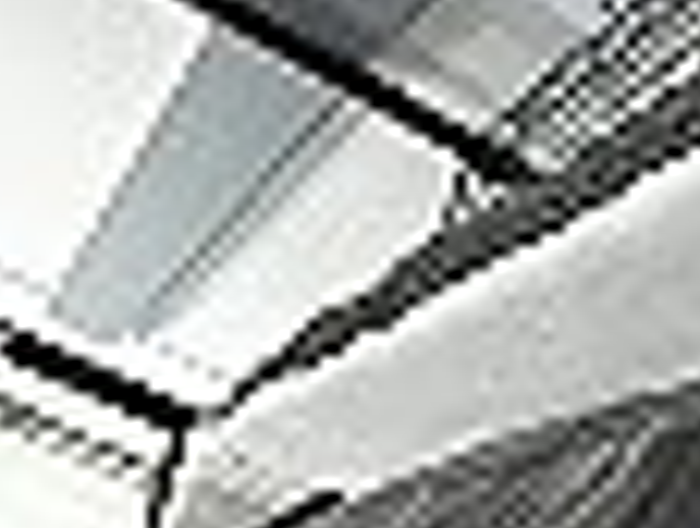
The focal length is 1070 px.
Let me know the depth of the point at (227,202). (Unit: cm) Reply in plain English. The distance between the lens and the point at (227,202) is 119.2cm.
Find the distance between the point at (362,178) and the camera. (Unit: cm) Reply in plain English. In this image, the depth of the point at (362,178) is roughly 113.7cm.
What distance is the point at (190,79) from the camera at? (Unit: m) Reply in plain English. From the lens, the point at (190,79) is about 1.034m away.
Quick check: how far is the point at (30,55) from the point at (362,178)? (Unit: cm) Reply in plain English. The distance separating the point at (30,55) and the point at (362,178) is roughly 35.9cm.
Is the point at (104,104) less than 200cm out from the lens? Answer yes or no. Yes
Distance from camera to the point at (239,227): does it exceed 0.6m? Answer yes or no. Yes
